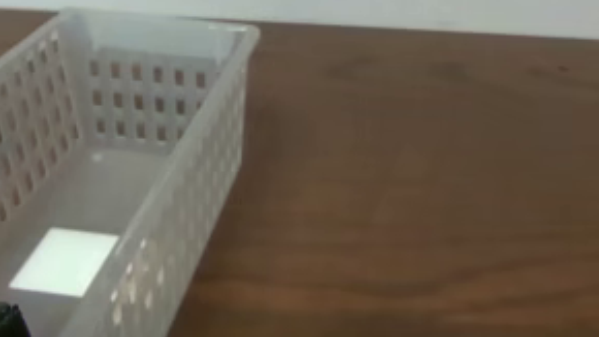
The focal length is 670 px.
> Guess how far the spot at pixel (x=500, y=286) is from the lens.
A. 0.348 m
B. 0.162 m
A
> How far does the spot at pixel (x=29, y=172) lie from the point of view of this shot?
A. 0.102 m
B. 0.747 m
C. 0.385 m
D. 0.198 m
C
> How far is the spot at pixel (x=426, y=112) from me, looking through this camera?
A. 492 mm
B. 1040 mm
A
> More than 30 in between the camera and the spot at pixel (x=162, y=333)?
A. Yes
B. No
B
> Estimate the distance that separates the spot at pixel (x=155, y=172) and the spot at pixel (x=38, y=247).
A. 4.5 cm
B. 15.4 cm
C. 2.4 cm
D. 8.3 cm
D
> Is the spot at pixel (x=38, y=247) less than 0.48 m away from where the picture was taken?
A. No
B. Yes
B
